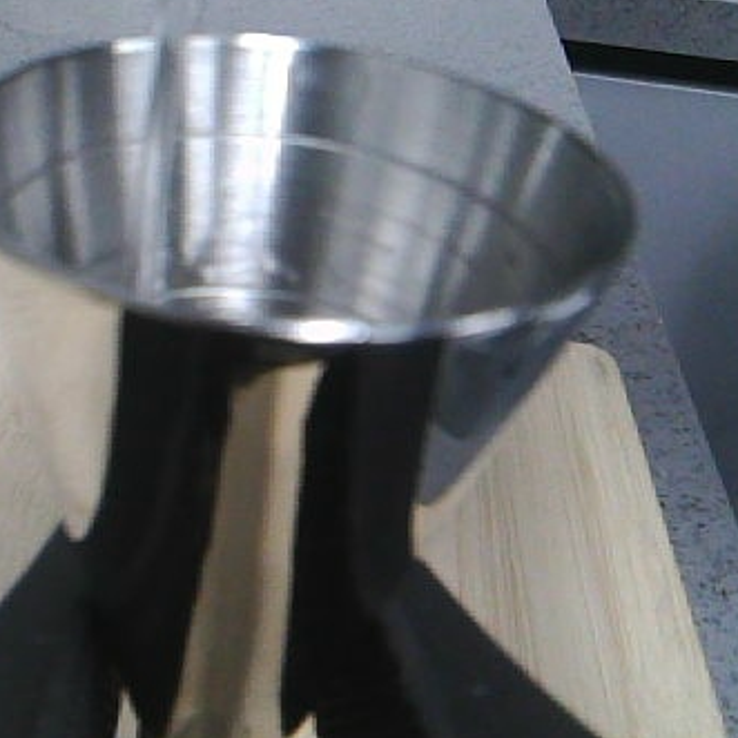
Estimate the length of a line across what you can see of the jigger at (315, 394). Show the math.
Actual span ≈ 3.8 cm
Edges: (53, 472), (583, 315)
Span in the image = √((583 - 53)² + (472 - 315)²) = 553 px
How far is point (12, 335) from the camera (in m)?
0.07
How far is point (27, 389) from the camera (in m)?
0.07
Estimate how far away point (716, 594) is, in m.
0.27
